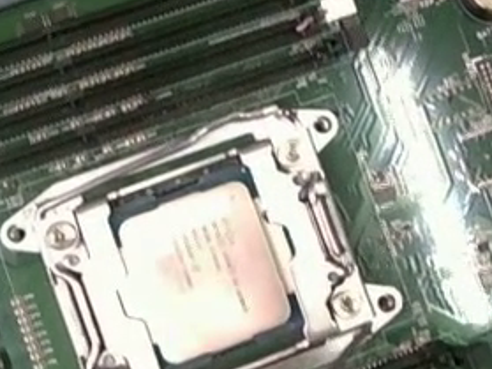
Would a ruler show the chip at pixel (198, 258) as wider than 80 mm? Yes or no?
No

